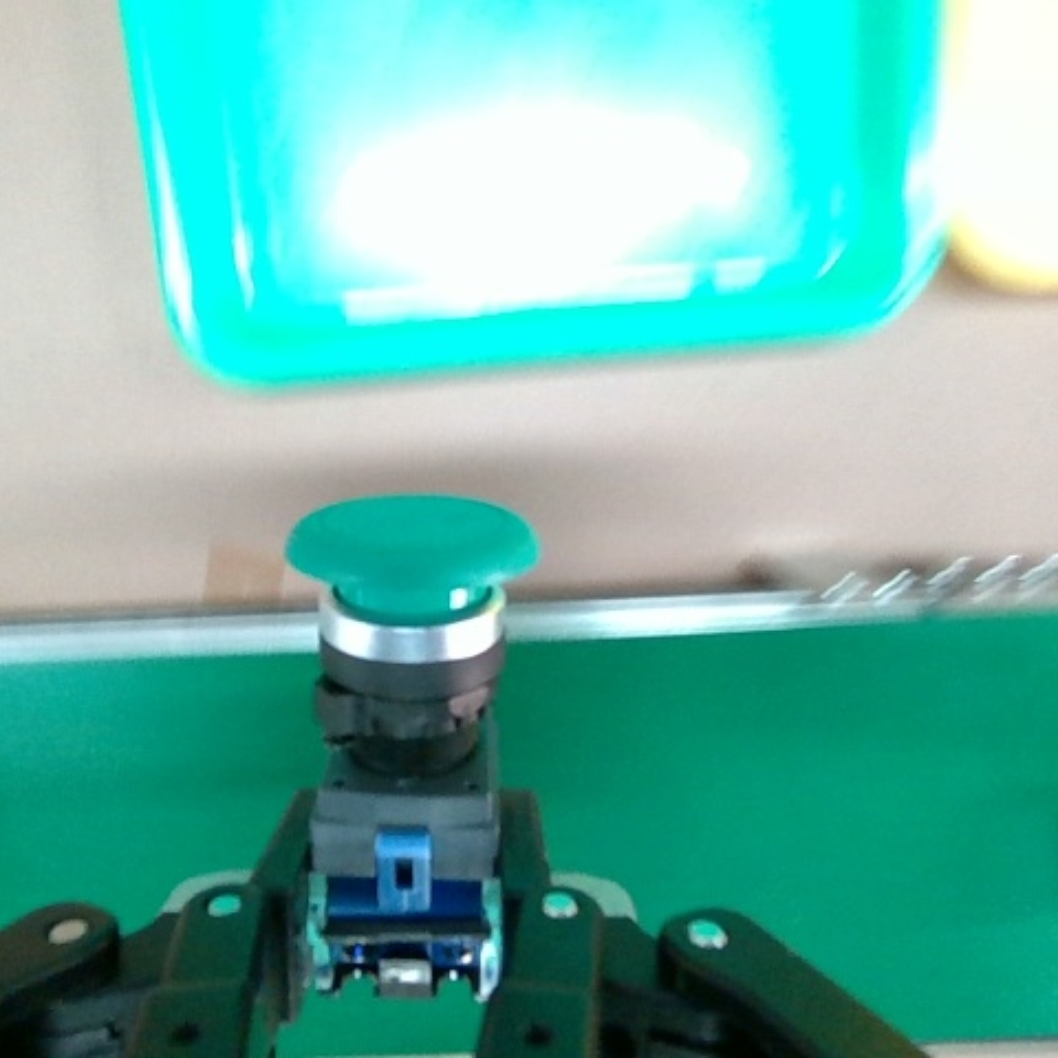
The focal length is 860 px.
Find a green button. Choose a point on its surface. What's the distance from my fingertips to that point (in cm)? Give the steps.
Where the fingertips would meet: pixel (418, 843), depth ≈ 16.4 cm
Green button: pixel (408, 560), depth ≈ 12.7 cm
Forward = object depth − fingertip depth = 12.7 − 16.4 = -3.7 cm
Right of the fingertips ≈ 0.1 cm
Down from the fingertips ≈ -5.6 cm
Total distance = √(forward² + right² + down²) = √((-3.7)² + 0.1² + (-5.6)²) = 6.7 cm
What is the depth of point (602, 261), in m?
0.297
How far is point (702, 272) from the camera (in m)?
0.296
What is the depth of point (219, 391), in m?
0.312
